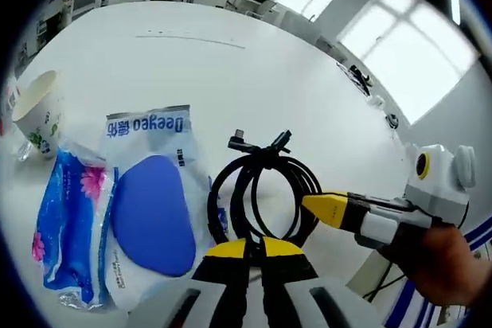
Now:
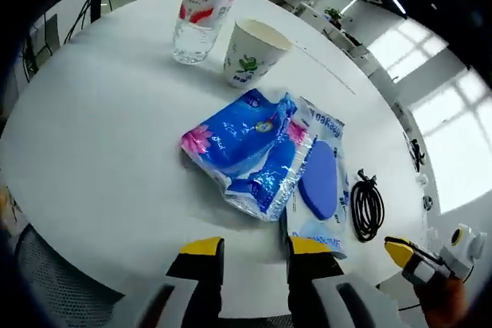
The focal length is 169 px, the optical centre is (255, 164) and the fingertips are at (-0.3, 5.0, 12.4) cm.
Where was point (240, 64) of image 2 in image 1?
[33, 143]
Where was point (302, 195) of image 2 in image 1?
[130, 258]
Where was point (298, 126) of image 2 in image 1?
[97, 168]
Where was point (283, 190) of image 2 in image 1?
[96, 268]
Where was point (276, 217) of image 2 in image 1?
[100, 303]
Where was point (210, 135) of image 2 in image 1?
[40, 235]
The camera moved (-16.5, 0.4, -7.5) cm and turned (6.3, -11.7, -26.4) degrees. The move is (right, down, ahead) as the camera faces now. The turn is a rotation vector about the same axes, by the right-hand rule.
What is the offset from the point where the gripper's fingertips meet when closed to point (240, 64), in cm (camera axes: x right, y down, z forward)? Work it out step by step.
Same point in image 1: (33, 143)
Lens distortion: too large to triangulate
Depth ≈ 16.9 cm
Right of the camera ≈ -1.8 cm
Down from the camera ≈ -11.5 cm
Offset = (right, down, depth) − fingertips = (-1.8, -11.5, 16.9) − (-0.3, 5.0, 12.4) = (-1.5, -16.5, 4.5) cm
Would closing now pinch that exact spot? no
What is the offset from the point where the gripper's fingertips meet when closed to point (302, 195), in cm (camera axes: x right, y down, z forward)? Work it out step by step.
Same point in image 1: (130, 258)
Lens distortion: too large to triangulate
Depth ≈ 18.9 cm
Right of the camera ≈ 5.5 cm
Down from the camera ≈ 3.6 cm
Offset = (right, down, depth) − fingertips = (5.5, 3.6, 18.9) − (-0.3, 5.0, 12.4) = (5.8, -1.4, 6.5) cm
Would closing now pinch that exact spot? no
